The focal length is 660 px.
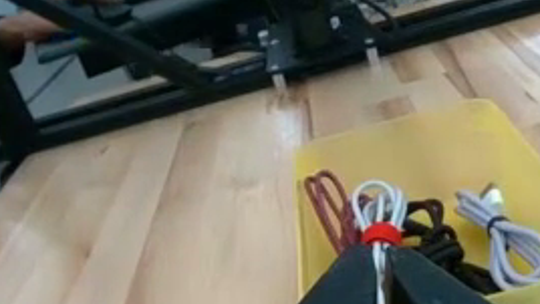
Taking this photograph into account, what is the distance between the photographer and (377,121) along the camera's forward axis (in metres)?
0.577

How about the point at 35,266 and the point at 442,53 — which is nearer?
the point at 35,266

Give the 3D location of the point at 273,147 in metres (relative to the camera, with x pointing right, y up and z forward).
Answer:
(0.004, 0.003, 0.589)

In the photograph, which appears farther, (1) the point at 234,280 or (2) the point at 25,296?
(2) the point at 25,296

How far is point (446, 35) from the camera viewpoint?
0.725m

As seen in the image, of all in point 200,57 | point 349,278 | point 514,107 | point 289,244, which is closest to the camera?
point 349,278

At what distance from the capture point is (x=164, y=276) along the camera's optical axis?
0.451 meters

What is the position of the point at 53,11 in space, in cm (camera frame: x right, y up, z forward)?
(-23.0, 15.1, 71.6)

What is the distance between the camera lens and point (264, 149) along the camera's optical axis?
1.938ft

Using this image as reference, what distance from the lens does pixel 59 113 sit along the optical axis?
820 millimetres

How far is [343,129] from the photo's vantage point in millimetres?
581

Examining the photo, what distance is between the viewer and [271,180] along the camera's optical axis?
0.533m

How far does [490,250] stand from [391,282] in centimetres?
26.2

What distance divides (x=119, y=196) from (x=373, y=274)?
526mm

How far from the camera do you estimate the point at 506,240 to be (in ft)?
1.091

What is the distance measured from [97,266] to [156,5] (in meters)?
0.640

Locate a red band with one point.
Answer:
(381, 232)

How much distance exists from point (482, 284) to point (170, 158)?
0.387 metres
